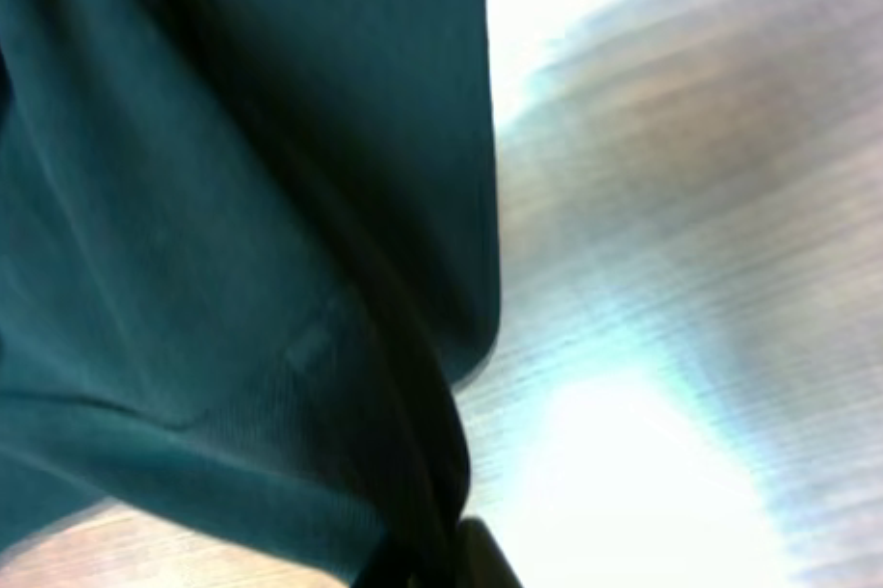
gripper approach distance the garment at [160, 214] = 6 cm
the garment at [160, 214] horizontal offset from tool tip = 6 cm left
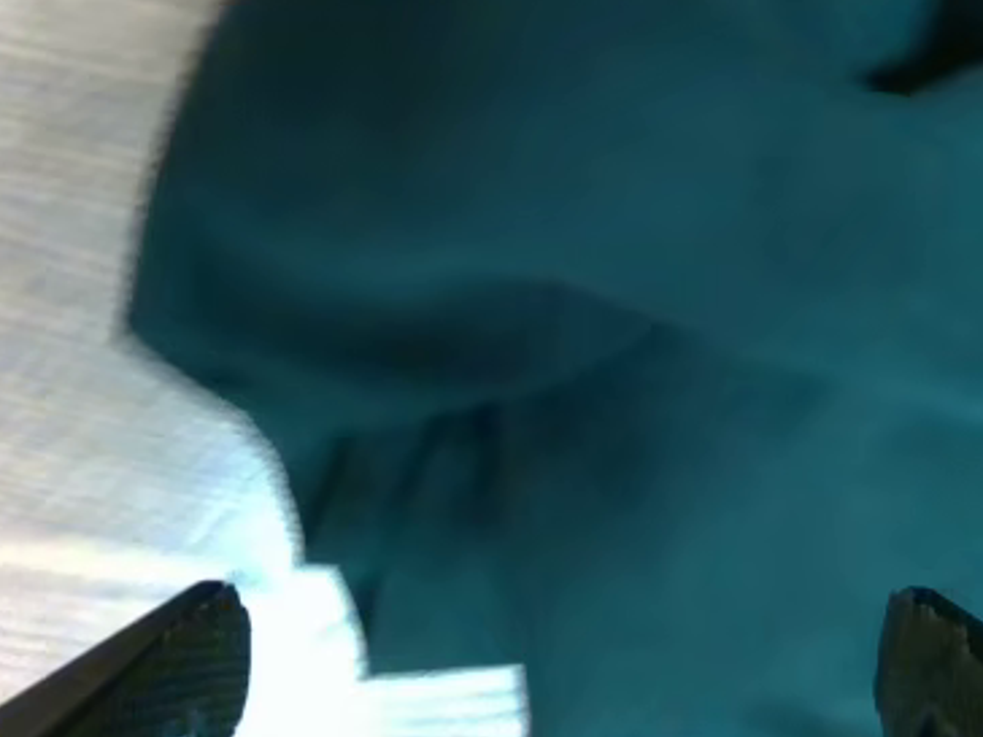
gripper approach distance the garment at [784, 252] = 9 cm
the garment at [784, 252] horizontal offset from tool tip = 4 cm right
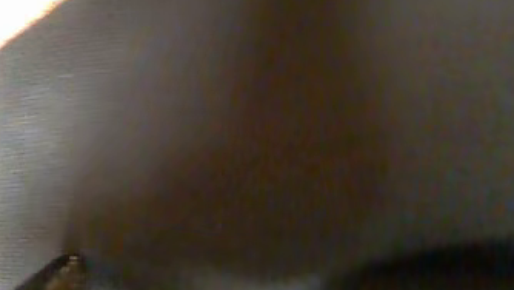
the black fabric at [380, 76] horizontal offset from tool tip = 3 cm right
